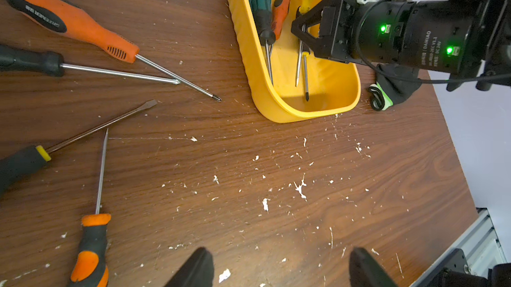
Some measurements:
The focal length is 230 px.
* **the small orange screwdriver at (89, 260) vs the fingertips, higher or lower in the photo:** lower
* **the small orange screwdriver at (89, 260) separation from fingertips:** 7.0 inches
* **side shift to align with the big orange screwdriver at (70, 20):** left: 7.5 inches
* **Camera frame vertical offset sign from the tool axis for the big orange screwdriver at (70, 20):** up
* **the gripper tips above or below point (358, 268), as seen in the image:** above
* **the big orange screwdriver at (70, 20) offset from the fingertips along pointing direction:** 6.4 inches
